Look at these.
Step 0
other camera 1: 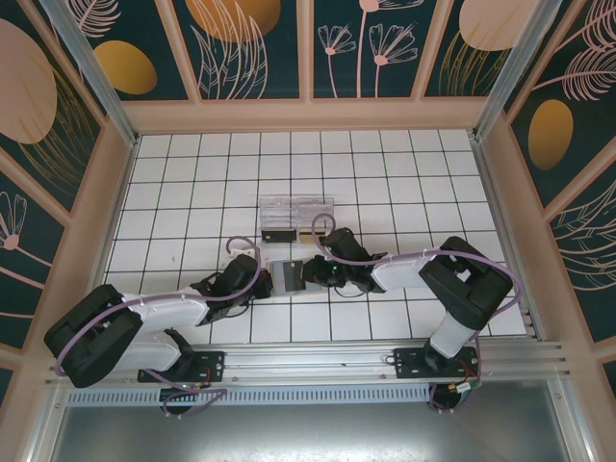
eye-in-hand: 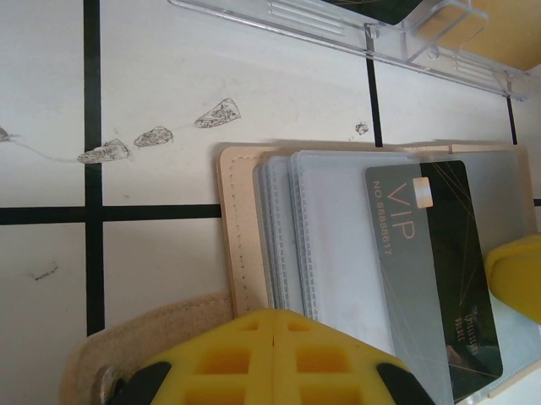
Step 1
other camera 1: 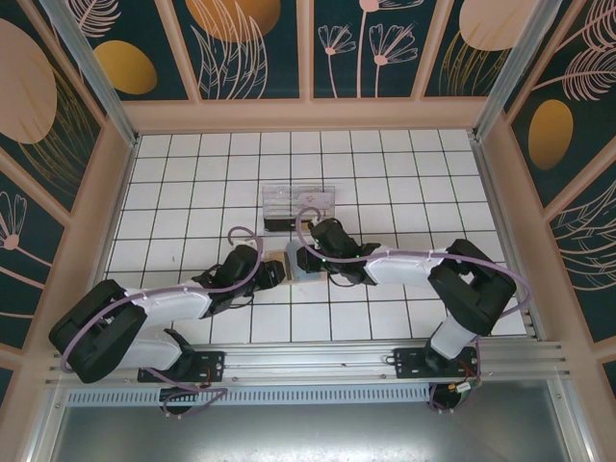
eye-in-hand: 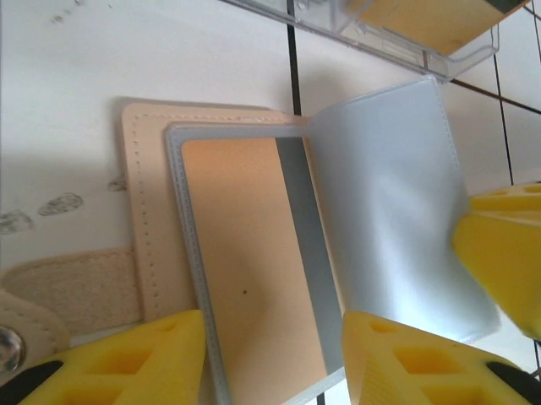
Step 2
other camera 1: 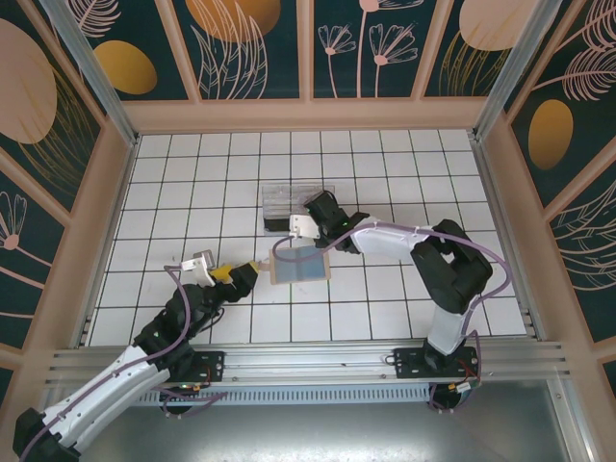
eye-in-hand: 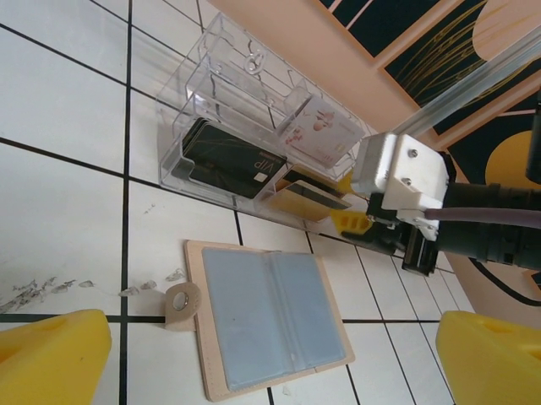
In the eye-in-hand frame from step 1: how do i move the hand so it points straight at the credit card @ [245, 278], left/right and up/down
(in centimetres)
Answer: Approximately 0.9 cm left and 0.2 cm up.
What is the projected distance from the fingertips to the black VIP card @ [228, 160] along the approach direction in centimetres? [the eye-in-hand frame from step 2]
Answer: It's 18.8 cm.
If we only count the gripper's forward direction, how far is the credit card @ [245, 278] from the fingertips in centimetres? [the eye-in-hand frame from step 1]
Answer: 1.8 cm ahead.
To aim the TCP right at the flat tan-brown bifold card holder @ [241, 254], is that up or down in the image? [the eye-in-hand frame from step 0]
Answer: It has to go up to point at the flat tan-brown bifold card holder @ [241, 254].
